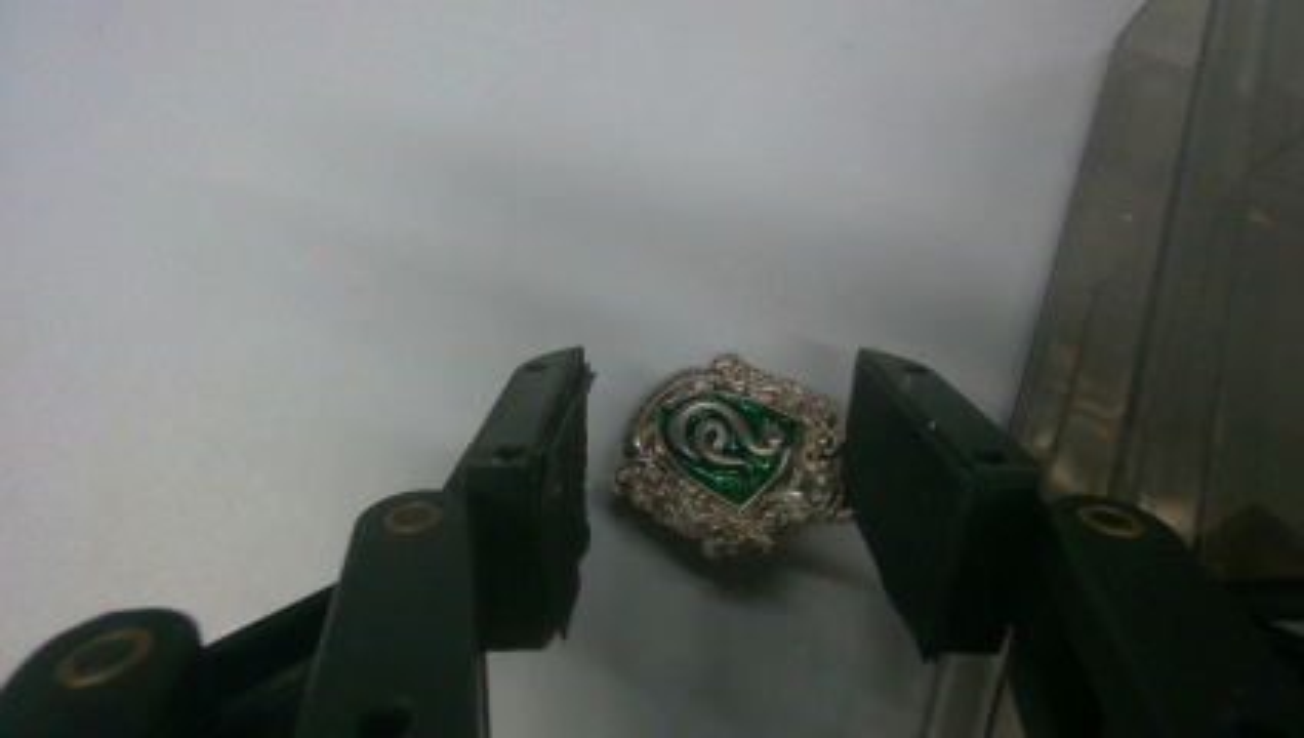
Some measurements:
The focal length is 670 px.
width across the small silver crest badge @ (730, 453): 4 centimeters
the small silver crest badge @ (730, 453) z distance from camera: 12 centimeters
